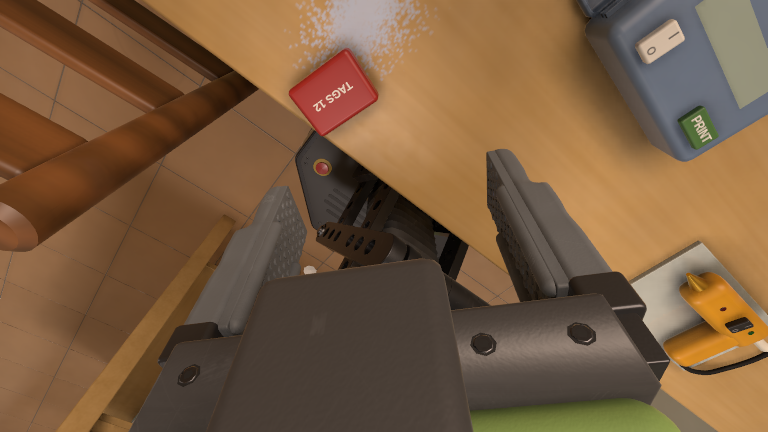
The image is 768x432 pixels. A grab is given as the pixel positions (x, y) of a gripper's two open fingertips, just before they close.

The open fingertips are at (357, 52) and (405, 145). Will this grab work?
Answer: No

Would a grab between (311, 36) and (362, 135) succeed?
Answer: Yes

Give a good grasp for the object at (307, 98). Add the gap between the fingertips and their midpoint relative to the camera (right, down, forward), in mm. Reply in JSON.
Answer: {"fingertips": [[309, 54], [359, 125]], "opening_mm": 67, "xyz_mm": [-39, -101, 281]}

